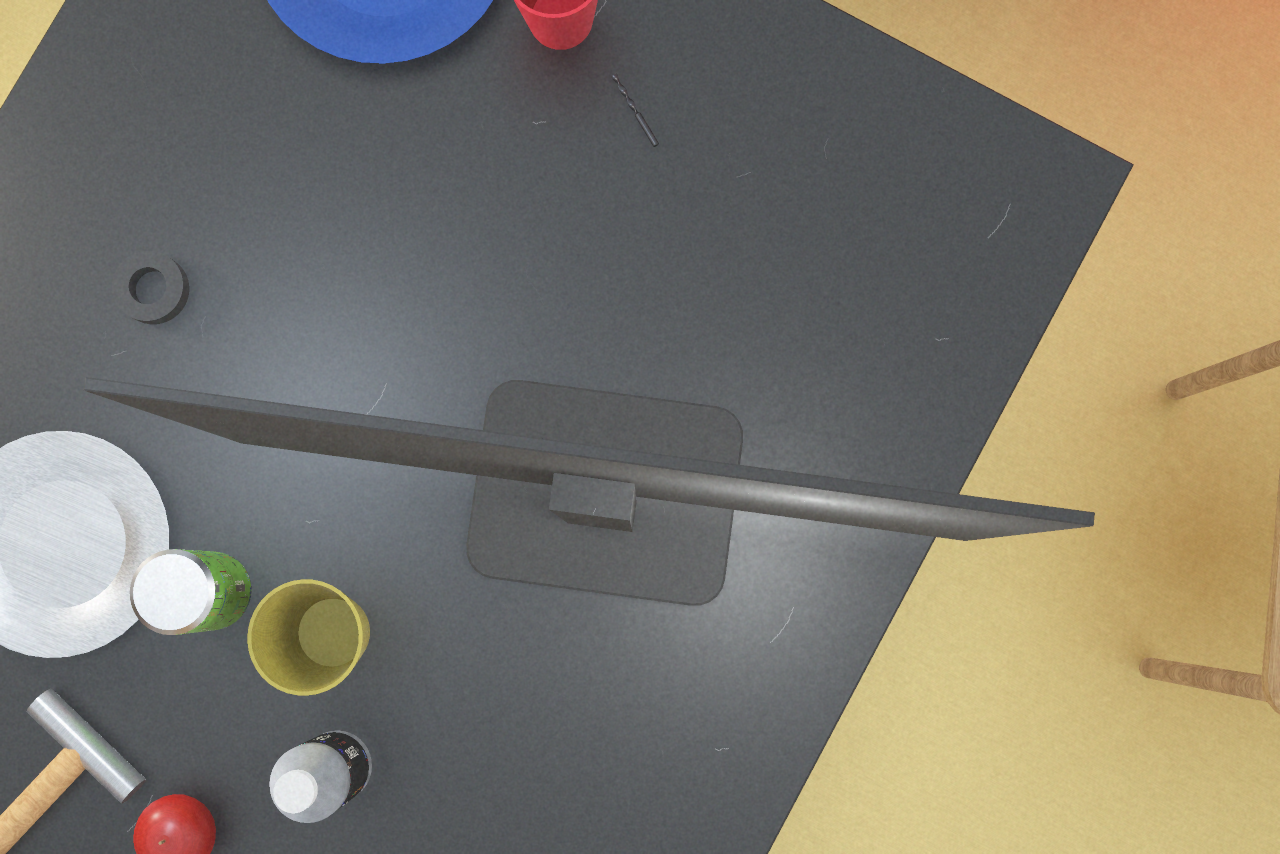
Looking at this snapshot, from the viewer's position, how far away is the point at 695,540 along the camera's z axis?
1.331 metres

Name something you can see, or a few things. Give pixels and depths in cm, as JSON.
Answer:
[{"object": "hammer", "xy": [66, 767], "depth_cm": 129.9}]

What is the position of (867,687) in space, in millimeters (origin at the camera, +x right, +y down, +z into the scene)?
(306, 350, 2127)

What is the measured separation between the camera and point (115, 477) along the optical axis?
4.382 ft

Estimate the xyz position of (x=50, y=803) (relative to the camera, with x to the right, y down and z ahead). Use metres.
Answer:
(-0.486, 0.311, 1.305)

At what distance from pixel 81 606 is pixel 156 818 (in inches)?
7.64

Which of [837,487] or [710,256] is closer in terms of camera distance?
[837,487]

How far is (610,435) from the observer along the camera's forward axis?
4.394ft

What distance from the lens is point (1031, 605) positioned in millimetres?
2137

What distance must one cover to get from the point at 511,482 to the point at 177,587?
0.935 feet

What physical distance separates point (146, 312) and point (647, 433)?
437 mm

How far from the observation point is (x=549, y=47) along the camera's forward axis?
1381 millimetres

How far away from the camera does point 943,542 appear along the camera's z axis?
2145 millimetres

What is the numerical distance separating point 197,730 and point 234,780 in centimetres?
5.2

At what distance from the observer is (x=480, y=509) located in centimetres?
133.4

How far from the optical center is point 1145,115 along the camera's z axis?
2.201 metres
